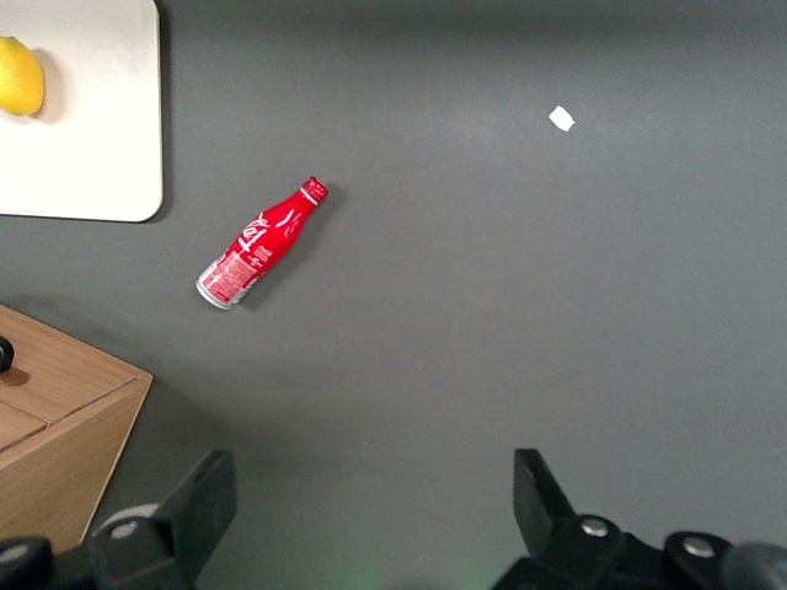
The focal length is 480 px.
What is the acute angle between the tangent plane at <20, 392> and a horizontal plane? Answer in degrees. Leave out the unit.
89

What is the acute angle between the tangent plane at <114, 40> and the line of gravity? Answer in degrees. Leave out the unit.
90

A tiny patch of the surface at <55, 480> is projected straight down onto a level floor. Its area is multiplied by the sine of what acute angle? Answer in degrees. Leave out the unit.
0

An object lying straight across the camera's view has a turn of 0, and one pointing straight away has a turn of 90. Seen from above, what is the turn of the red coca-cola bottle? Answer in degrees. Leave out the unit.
44

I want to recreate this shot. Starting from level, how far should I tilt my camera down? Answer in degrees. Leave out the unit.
82

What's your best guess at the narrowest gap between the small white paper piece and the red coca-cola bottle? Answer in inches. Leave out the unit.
10.9

